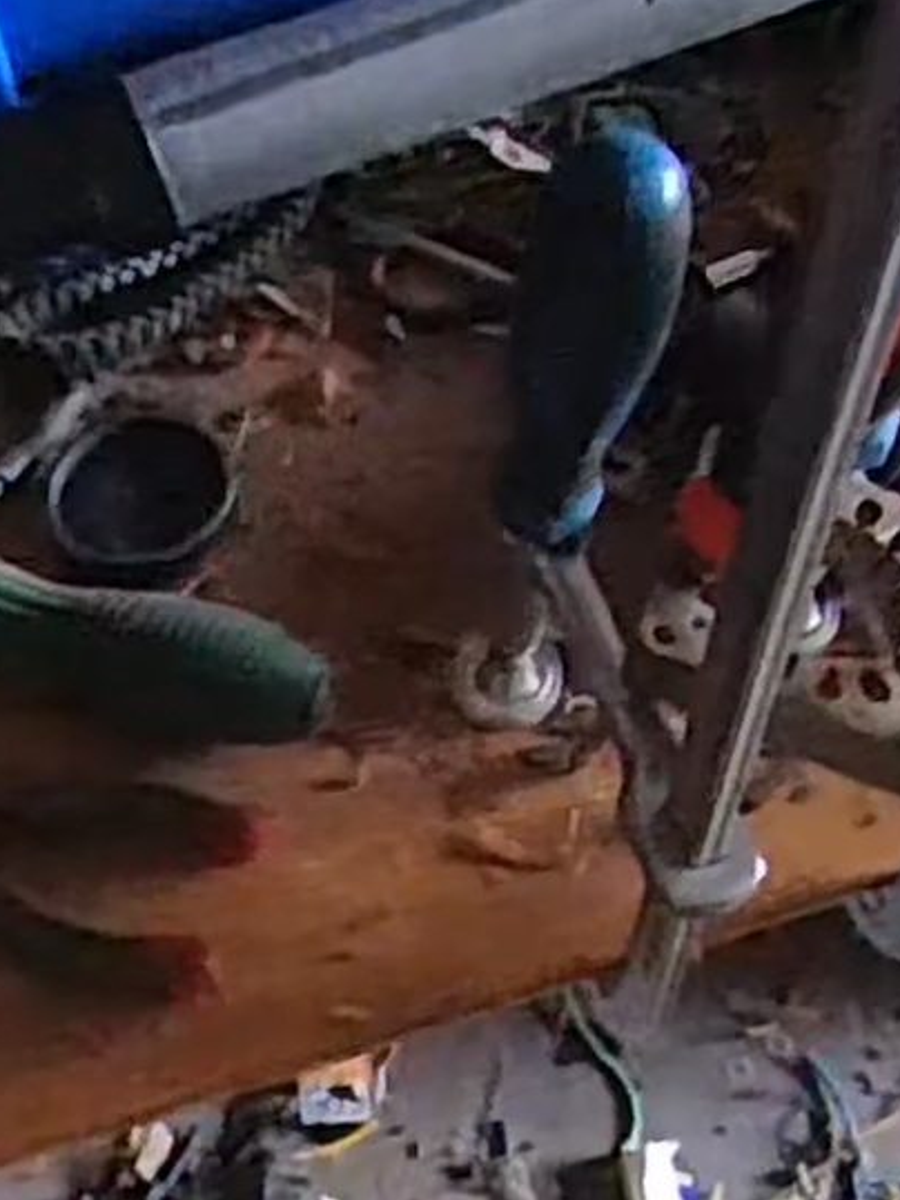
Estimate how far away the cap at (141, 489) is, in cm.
48.6
